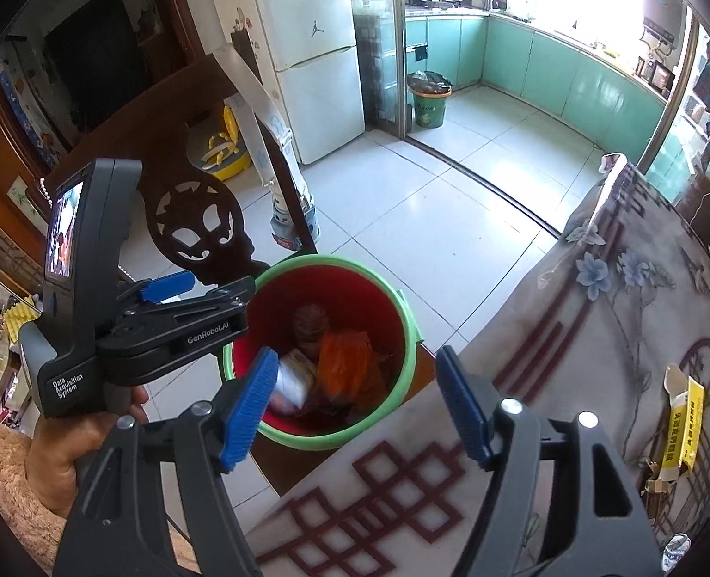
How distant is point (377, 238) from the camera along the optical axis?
1.22 metres

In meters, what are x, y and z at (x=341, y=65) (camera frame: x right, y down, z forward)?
(-0.071, -1.143, 1.133)

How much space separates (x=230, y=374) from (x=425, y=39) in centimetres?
208.6

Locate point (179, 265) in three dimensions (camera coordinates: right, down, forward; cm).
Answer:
(-31.7, -3.8, 44.3)

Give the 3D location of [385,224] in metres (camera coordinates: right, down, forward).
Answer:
(0.135, -0.288, 1.247)

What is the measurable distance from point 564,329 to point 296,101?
1.44 m

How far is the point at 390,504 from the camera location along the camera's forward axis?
0.18m

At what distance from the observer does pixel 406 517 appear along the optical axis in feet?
0.56

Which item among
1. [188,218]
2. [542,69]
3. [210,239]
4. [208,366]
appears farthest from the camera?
[542,69]

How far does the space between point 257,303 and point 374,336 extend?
19.2cm

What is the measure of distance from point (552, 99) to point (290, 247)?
97.72 inches

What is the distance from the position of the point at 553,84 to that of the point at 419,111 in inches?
51.82

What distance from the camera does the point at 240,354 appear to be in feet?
1.19

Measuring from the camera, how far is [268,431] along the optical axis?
27.6cm

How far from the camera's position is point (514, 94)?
1.80 meters

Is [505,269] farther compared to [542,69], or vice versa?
[542,69]

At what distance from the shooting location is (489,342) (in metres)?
0.24

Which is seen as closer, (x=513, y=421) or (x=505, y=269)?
(x=513, y=421)

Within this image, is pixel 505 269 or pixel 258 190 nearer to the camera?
pixel 505 269

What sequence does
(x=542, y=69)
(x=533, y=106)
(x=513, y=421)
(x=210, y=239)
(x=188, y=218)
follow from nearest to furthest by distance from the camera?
1. (x=513, y=421)
2. (x=188, y=218)
3. (x=210, y=239)
4. (x=542, y=69)
5. (x=533, y=106)

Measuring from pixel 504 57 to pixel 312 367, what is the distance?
8.974 feet

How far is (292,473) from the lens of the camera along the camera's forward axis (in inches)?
17.85

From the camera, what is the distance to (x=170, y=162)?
1.095 ft
